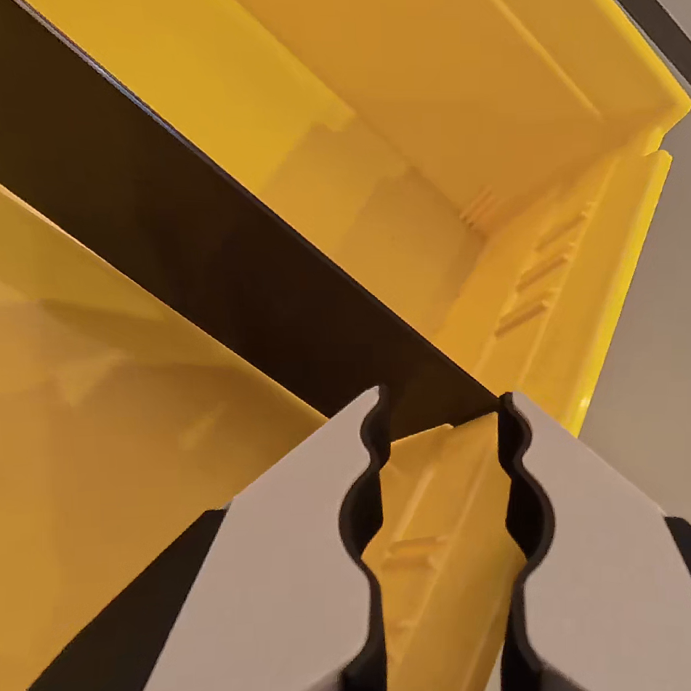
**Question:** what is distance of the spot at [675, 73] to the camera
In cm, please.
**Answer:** 44.1 cm

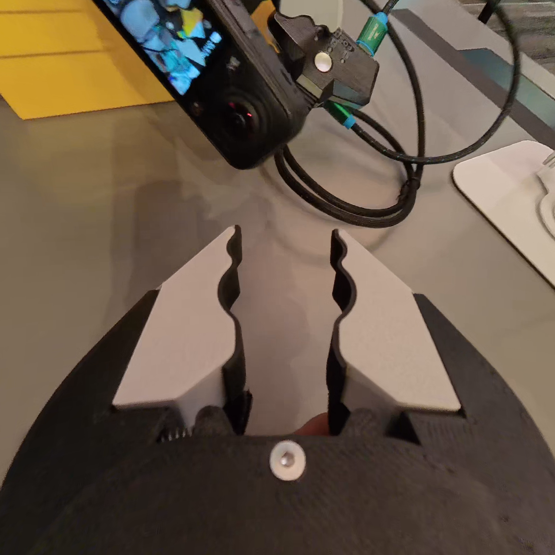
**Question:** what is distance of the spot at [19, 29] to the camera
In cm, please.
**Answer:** 19.3 cm

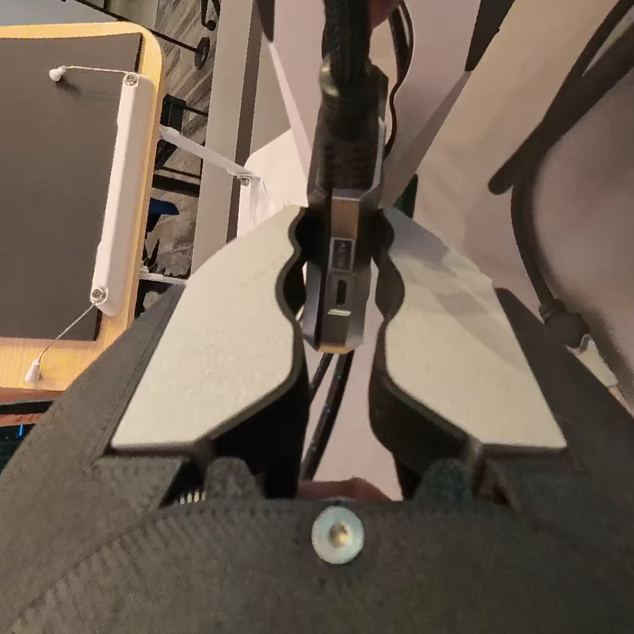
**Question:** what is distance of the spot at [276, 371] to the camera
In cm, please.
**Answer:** 7.7 cm

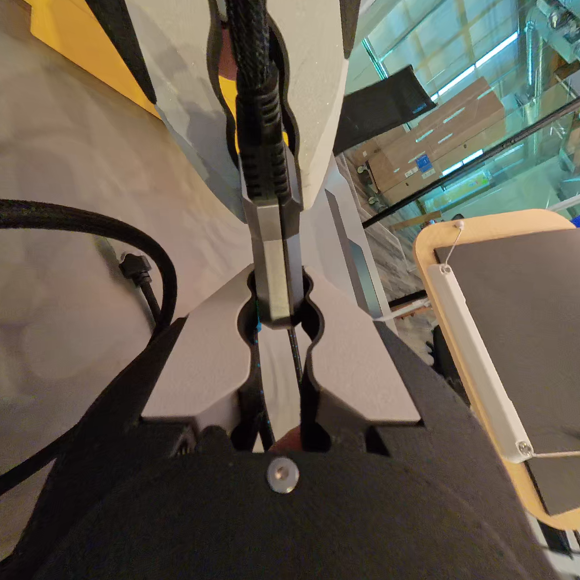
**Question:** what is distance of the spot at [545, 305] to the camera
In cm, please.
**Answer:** 33.0 cm

